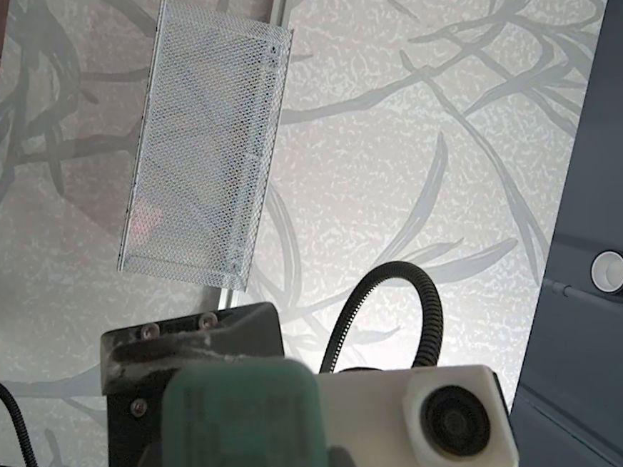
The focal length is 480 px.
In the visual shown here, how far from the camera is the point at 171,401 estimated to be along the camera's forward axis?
78 millimetres

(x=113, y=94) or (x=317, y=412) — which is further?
(x=113, y=94)

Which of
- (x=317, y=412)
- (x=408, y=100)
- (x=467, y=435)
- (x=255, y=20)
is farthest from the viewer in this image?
(x=408, y=100)

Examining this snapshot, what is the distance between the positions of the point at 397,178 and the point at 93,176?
0.49 m

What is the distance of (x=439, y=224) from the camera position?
2.858ft

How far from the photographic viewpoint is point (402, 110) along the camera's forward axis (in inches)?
32.07

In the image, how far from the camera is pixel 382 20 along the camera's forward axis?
777mm

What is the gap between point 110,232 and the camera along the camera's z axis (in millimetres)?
715

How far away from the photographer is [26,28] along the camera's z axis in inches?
24.79

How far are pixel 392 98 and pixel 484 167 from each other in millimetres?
208

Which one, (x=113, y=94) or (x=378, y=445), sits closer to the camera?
(x=378, y=445)

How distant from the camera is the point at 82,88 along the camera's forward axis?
0.67 metres

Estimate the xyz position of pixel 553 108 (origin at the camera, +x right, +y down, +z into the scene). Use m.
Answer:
(0.425, -0.212, 0.892)

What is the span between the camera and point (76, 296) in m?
0.72

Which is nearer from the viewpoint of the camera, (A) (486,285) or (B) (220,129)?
(B) (220,129)

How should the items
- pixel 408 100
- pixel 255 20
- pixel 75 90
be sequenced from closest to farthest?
pixel 75 90 < pixel 255 20 < pixel 408 100

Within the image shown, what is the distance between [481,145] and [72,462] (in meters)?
0.84

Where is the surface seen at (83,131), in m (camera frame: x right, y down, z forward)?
(-0.341, -0.143, 0.678)

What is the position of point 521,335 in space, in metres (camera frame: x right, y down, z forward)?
(0.381, 0.172, 0.950)

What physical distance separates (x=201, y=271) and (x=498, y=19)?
0.64 metres

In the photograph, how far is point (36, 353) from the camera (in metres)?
0.72

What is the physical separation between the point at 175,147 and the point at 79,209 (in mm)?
174

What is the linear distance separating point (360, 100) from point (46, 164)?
19.67 inches
